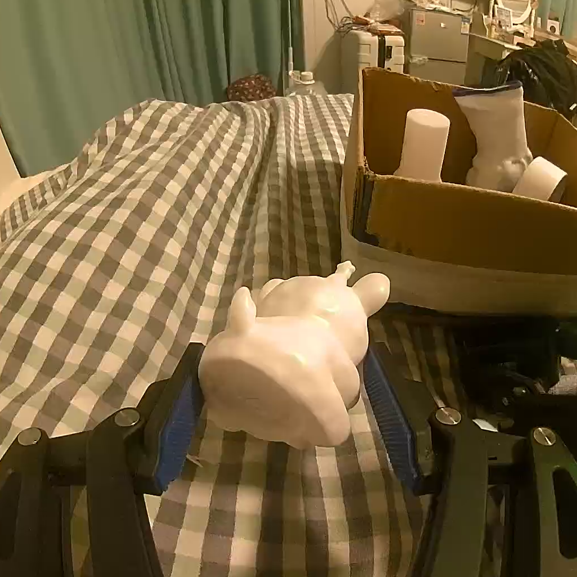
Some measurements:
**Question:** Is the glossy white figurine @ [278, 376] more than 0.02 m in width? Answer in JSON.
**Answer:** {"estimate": true}

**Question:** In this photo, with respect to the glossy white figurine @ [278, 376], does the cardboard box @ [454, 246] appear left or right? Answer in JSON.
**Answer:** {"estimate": "right"}

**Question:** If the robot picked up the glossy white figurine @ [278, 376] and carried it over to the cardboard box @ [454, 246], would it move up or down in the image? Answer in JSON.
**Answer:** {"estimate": "up"}

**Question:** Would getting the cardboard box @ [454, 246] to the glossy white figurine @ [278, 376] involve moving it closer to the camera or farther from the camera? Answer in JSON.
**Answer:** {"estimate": "closer"}

